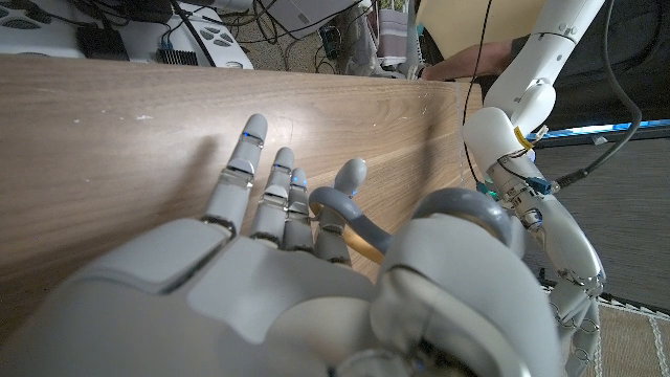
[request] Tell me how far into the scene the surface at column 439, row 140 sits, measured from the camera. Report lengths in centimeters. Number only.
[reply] 53.4
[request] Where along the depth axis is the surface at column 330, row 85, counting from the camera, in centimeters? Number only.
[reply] 29.7
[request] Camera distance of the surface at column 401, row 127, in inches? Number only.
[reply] 16.5
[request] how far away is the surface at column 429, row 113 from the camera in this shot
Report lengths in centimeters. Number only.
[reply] 49.9
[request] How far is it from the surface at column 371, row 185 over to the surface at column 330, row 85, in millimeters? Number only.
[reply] 146
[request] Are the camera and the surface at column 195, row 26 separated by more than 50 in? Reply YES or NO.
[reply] NO.
